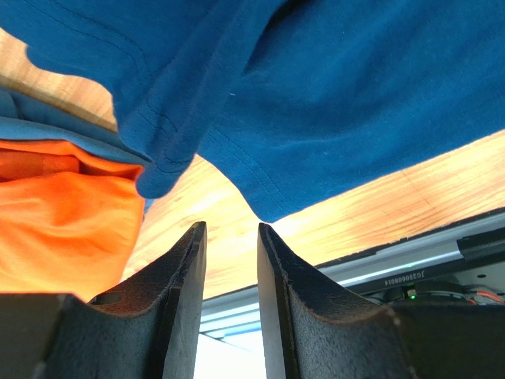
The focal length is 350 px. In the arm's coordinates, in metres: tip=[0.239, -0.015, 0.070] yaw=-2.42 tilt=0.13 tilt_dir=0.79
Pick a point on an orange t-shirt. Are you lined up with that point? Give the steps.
Orange t-shirt: pixel (12, 214)
Going straight down, the gripper lands at: (246, 142)
Gap right in the image ≈ -0.124 m
Gap up in the image ≈ -0.032 m
Image right, in the arm's axes = (cos(yaw), sin(yaw)) = (cos(-2.42), sin(-2.42)) = (-0.751, -0.661)
Image up, in the arm's axes = (-sin(yaw), cos(yaw)) = (0.661, -0.751)
Move = gap right × image right + gap up × image up = -0.124 × (-0.751, -0.661) + (-0.032) × (0.661, -0.751) = (0.072, 0.106) m
Target = tip + move = (0.239, -0.015) + (0.072, 0.106) = (0.311, 0.091) m
Distance to move = √(0.072² + 0.106²) = 0.128 m
Lined up (within 0.02 m)? 0.128 ≥ 0.02, so no
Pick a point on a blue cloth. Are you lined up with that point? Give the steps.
Blue cloth: pixel (319, 85)
Going straight down, the gripper lands at: (246, 142)
Gap right in the image ≈ 0.030 m
Gap up in the image ≈ 0.040 m
Image right, in the arm's axes = (cos(yaw), sin(yaw)) = (cos(-2.42), sin(-2.42)) = (-0.751, -0.661)
Image up, in the arm's axes = (-sin(yaw), cos(yaw)) = (0.661, -0.751)
Move = gap right × image right + gap up × image up = 0.030 × (-0.751, -0.661) + 0.040 × (0.661, -0.751) = (0.004, -0.050) m
Target = tip + move = (0.239, -0.015) + (0.004, -0.050) = (0.243, -0.065) m
Distance to move = √(0.004² + (-0.050)²) = 0.050 m
Lined up (within 0.02 m)? 0.050 ≥ 0.02, so no
